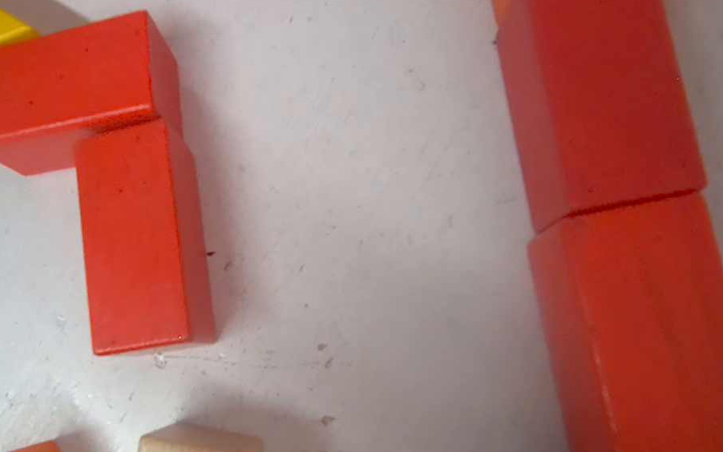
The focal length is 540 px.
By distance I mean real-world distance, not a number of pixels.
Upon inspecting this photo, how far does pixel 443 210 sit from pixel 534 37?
4.6cm

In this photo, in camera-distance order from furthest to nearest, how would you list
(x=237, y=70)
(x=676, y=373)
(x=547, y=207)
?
(x=237, y=70) > (x=547, y=207) > (x=676, y=373)

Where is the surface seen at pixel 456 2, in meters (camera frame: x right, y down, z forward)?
(0.026, -0.063, 0.185)

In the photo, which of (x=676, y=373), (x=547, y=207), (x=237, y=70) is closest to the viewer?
(x=676, y=373)

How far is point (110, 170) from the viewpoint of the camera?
0.14 m

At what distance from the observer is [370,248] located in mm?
169

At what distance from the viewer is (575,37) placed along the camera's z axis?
0.499 ft

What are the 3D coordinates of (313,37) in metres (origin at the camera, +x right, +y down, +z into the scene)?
(-0.017, -0.056, 0.182)

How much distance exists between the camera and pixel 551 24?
0.15m

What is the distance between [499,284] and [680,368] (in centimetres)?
4.6

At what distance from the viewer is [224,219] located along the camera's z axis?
16.9 cm

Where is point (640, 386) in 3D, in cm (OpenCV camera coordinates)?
(5.9, 3.4, 13.4)

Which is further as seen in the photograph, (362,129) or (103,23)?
(362,129)

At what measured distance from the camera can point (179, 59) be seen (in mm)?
180

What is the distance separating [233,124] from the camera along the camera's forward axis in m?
0.18

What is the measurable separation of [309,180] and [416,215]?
3.4cm

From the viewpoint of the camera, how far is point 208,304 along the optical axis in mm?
157

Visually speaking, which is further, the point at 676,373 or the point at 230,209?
the point at 230,209

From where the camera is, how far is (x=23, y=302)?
0.16m

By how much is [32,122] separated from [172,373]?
0.272 ft

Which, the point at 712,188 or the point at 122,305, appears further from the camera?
the point at 712,188

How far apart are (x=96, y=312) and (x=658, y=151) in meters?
0.14

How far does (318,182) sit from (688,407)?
104 mm
